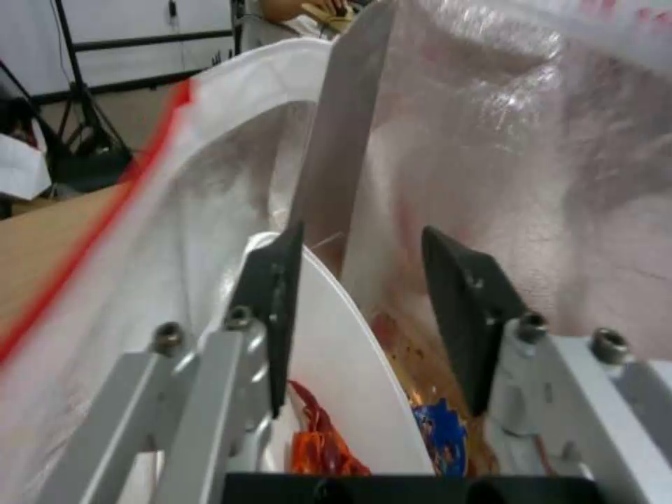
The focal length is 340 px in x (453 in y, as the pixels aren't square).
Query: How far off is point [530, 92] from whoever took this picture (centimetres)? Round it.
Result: 20cm
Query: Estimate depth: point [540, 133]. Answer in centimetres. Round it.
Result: 20cm
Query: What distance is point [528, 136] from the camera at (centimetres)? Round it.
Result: 20cm
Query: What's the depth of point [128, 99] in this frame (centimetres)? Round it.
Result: 246cm
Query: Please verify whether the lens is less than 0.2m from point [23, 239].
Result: no
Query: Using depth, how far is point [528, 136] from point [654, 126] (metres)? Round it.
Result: 0.06m
